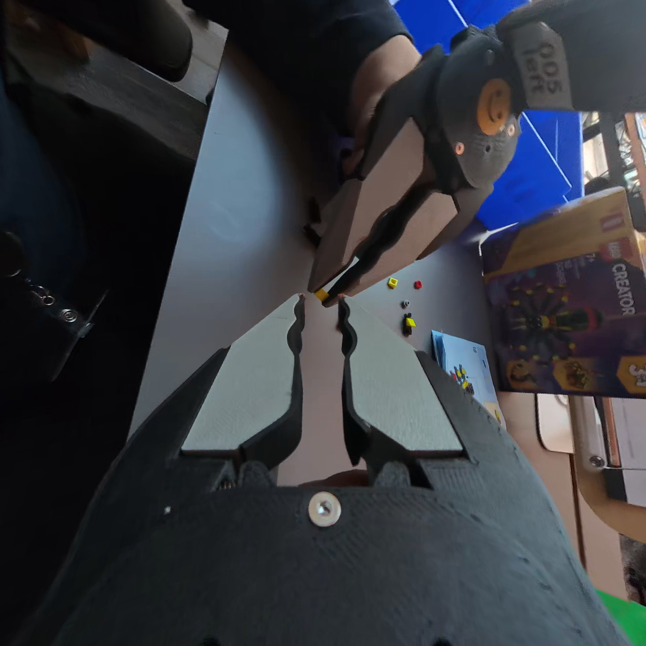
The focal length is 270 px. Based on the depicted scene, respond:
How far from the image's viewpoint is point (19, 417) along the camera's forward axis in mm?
197

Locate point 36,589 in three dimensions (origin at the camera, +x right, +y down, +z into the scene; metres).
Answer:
(-0.205, 0.190, 0.194)

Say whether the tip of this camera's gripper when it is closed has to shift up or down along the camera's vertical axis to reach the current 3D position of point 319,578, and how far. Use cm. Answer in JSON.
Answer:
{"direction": "down", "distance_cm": 5.3}

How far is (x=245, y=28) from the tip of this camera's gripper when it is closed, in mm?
227

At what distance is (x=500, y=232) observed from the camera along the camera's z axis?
36.2 cm

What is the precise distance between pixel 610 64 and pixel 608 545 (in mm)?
681

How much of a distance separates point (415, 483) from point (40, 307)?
238mm

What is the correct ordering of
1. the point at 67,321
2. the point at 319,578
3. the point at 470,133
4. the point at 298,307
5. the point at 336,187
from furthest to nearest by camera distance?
1. the point at 336,187
2. the point at 67,321
3. the point at 470,133
4. the point at 298,307
5. the point at 319,578

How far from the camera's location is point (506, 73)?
147 mm

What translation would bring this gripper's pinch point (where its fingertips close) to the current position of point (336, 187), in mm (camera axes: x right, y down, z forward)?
(13, -114, 103)

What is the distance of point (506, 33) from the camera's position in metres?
0.14

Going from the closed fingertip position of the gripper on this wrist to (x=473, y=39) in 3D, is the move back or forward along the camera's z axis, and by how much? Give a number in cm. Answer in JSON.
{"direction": "back", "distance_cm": 1.9}

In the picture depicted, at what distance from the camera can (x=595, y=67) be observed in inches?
4.41

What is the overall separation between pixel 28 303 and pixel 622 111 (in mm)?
324

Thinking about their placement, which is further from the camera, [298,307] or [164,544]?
[298,307]

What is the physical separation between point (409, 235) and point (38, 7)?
1.122 feet

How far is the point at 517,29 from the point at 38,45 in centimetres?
124.2

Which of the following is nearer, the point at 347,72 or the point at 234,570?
the point at 234,570

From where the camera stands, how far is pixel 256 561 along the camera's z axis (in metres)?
0.04

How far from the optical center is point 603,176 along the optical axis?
1.64 m

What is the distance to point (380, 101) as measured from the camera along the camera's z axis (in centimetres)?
13.6

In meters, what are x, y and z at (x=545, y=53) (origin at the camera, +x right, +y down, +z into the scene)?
(0.103, -0.125, 0.126)

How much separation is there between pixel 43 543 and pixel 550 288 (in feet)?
1.68

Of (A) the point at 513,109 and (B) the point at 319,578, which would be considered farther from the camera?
(A) the point at 513,109

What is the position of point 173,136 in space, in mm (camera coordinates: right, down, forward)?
(-512, -640, 928)

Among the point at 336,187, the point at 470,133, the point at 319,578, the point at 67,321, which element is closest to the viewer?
the point at 319,578

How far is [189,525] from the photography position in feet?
0.16
